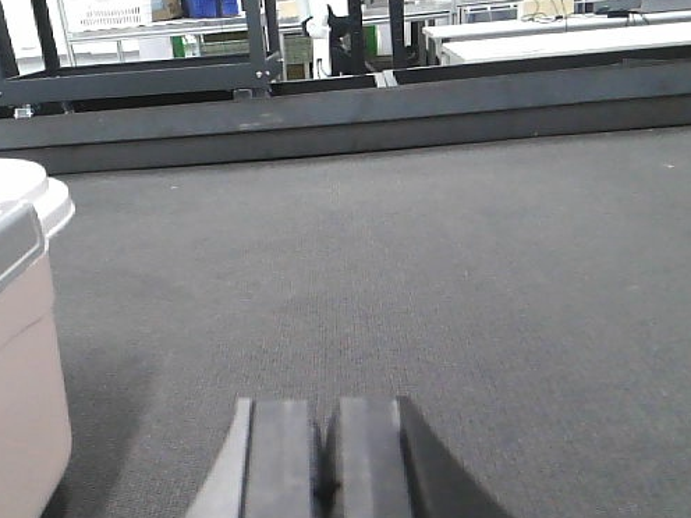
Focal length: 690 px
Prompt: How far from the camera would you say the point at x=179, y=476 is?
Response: Approximately 34.5 cm.

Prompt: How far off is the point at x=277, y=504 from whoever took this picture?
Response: Approximately 8.5 cm.

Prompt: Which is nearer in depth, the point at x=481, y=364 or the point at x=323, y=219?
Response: The point at x=481, y=364.

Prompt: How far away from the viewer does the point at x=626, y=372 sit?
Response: Approximately 40.2 cm.

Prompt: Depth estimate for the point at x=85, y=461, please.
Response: Approximately 35.9 cm.

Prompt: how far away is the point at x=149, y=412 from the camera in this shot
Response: Approximately 39.9 cm.

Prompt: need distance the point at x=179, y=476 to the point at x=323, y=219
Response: Approximately 39.1 cm.

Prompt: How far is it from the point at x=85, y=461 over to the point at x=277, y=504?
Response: Approximately 31.2 cm.

